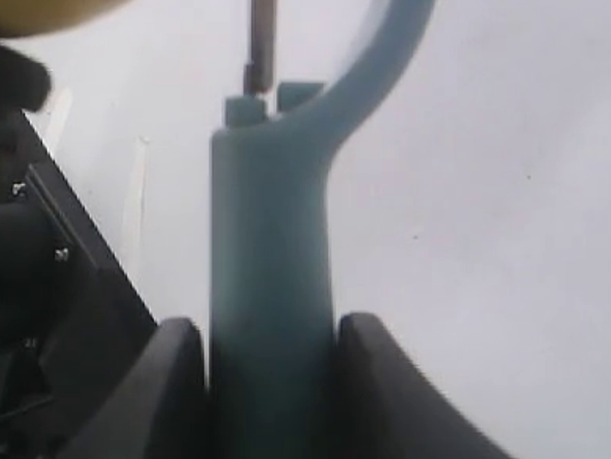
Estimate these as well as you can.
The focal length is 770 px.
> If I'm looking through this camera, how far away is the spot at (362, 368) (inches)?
4.0in
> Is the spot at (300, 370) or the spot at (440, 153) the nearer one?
The spot at (300, 370)
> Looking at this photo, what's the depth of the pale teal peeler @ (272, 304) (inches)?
4.1in
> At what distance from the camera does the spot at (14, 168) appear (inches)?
20.3in
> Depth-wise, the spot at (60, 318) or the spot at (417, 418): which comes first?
The spot at (417, 418)
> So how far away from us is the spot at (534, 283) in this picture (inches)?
10.4in
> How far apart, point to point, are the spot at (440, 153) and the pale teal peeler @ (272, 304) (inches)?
7.8in
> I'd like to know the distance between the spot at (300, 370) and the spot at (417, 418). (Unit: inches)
0.8in
